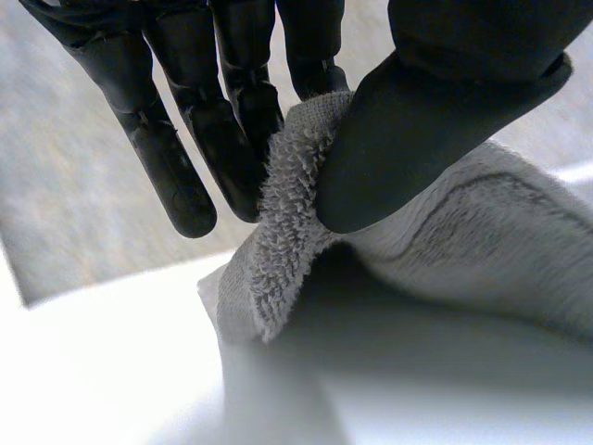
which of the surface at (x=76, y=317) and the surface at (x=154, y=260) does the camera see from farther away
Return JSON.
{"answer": "surface at (x=154, y=260)"}
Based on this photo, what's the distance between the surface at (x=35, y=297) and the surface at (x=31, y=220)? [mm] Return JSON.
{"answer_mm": 115}
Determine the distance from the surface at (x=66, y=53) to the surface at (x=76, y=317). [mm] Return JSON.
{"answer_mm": 363}
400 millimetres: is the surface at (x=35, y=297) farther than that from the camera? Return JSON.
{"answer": true}
